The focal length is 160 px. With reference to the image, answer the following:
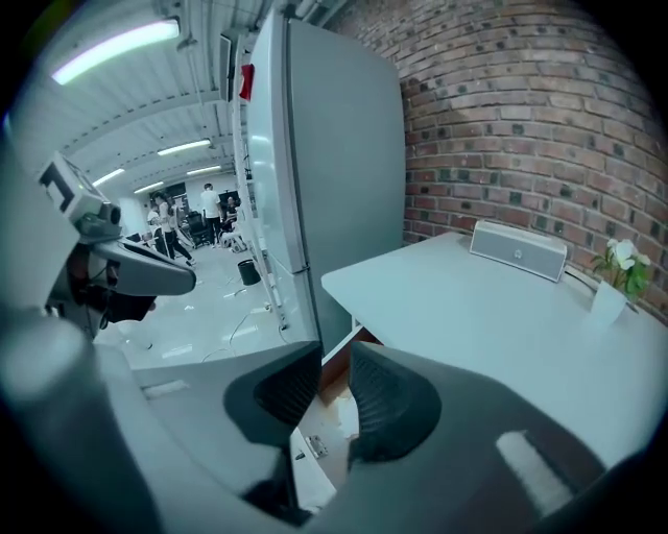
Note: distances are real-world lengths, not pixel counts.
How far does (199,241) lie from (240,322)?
377.4 cm

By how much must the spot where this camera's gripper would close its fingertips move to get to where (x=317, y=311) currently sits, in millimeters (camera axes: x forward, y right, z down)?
(436, -58, 108)

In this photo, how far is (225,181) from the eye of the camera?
12.704ft

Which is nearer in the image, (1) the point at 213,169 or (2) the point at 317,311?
(2) the point at 317,311

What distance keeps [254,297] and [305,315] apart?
1.199 m

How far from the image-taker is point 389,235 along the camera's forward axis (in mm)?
641

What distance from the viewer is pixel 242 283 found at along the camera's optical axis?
1.724m

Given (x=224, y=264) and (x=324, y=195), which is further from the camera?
(x=224, y=264)

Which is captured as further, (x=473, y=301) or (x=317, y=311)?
(x=317, y=311)

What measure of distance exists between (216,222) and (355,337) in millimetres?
4368

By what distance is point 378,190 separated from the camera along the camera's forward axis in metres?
0.526

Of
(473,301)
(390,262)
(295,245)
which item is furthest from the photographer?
(295,245)

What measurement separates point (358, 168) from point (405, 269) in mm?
356

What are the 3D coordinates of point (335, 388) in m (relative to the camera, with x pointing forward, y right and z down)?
(0.345, -0.002, 0.316)

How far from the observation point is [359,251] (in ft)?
1.867

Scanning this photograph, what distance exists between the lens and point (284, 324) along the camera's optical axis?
1079mm

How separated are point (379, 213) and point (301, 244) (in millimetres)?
324

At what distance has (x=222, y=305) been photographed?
1360mm

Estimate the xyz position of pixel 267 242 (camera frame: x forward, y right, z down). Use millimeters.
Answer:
(659, -302, -103)

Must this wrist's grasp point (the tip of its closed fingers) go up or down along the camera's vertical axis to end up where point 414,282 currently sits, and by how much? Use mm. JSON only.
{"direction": "up", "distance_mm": 25}

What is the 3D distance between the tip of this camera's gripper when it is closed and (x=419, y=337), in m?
0.116

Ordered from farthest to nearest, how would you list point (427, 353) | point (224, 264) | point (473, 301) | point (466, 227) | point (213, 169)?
point (213, 169)
point (224, 264)
point (466, 227)
point (473, 301)
point (427, 353)

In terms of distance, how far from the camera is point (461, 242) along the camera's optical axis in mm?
423

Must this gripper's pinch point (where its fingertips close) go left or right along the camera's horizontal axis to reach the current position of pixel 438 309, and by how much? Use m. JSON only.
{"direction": "right", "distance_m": 0.150}

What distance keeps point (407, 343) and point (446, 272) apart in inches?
7.85

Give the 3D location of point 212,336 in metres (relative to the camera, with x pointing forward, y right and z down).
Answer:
(1.009, -0.990, 0.566)

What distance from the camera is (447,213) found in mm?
539
